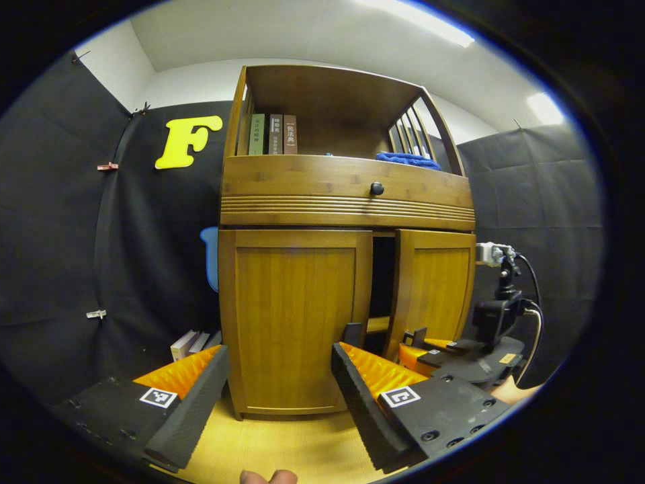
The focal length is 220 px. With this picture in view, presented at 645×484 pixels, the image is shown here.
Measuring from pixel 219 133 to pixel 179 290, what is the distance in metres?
0.80

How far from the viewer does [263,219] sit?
1.177 ft

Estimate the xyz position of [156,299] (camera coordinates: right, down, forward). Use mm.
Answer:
(-670, 276, 663)

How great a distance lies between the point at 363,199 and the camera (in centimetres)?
39.1

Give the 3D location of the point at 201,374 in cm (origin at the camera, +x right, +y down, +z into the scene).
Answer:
(-6.3, 8.6, 8.5)

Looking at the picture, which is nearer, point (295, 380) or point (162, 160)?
point (295, 380)

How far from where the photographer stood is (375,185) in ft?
1.23

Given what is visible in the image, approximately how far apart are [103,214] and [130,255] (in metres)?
0.25

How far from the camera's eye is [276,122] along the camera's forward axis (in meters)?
0.59

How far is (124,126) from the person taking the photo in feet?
1.83

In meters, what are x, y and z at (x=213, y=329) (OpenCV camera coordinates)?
(-0.433, 0.417, 0.740)

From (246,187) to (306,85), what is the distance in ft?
1.71

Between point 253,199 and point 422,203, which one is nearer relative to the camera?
point 253,199

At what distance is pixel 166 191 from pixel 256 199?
62.0cm

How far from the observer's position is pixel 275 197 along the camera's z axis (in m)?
0.36

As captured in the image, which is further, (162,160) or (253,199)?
(162,160)

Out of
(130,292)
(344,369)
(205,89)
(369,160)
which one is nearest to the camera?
(344,369)

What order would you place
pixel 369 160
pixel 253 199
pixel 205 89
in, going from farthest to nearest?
pixel 205 89 > pixel 369 160 > pixel 253 199

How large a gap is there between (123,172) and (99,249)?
407mm

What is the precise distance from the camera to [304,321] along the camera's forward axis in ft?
1.22

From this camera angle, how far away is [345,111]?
710 millimetres

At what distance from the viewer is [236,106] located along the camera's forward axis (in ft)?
1.26

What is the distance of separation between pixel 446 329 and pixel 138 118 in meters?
1.55
